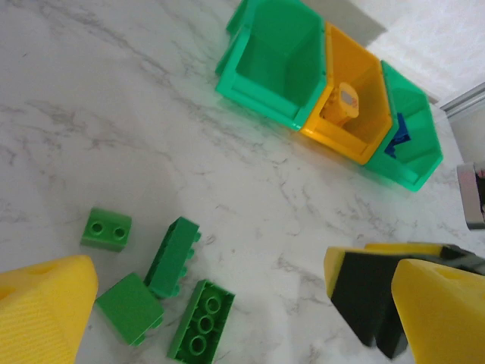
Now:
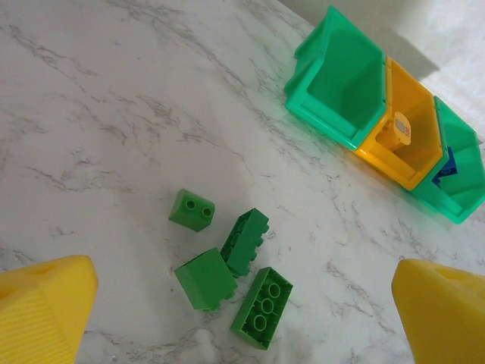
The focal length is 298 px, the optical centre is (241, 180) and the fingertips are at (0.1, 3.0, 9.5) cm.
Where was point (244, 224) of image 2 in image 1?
[171, 236]
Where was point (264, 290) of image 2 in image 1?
[202, 306]
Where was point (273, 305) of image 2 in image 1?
[213, 321]
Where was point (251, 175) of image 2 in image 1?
[181, 176]
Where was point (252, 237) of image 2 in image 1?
[180, 251]
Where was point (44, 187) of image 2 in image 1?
out of view
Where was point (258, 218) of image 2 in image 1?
[185, 228]
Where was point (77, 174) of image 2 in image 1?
out of view
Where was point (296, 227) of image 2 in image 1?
[239, 226]
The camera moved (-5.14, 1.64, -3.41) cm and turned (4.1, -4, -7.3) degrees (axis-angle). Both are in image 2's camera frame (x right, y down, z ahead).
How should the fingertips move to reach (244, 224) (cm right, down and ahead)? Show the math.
In image 1: (171, 236)
Lens distortion: small
With the camera's turn undone = (171, 236) rotated by (-4.1, 4, 7.3) degrees = (184, 249)
Parallax in x = 184 - 244 = -60 px
Pixels from centre = 184 - 241 = -57 px
Depth = (focal length * move right - pixels from centre * move ahead) / parallax = (298 * (-5.14) - (-57) * (-3.41)) / (-60) = (-1531.72 - 194.37) / (-60) = -1726.09 / (-60) = 28.8 cm
Right of the camera = (x - centre x) * depth / focal length = (244 - 241) * 28.8 / 298 = 0.3 cm
Down from the camera = (y - centre y) * depth / focal length = (224 - 180) * 28.8 / 298 = 4.3 cm
From the fingertips = (right, down, depth) - fingertips = (0.3, 4.3, 28.8) - (0.1, 3.0, 9.5) = (0.2, 1.3, 19.3) cm
Between the fingers? no
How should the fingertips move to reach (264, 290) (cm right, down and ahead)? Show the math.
In image 1: (202, 306)
Lens distortion: small
With the camera's turn undone = (202, 306) rotated by (-4.1, 4, 7.3) degrees = (205, 326)
Parallax in x = 205 - 264 = -59 px
Pixels from centre = 205 - 241 = -36 px
Depth = (focal length * move right - pixels from centre * move ahead) / parallax = (298 * (-5.14) - (-36) * (-3.41)) / (-59) = (-1531.72 - 122.76) / (-59) = -1654.48 / (-59) = 28.0 cm
Right of the camera = (x - centre x) * depth / focal length = (264 - 241) * 28.0 / 298 = 2.2 cm
Down from the camera = (y - centre y) * depth / focal length = (290 - 180) * 28.0 / 298 = 10.3 cm
From the fingertips = (right, down, depth) - fingertips = (2.2, 10.3, 28.0) - (0.1, 3.0, 9.5) = (2.1, 7.3, 18.5) cm
Between the fingers? no
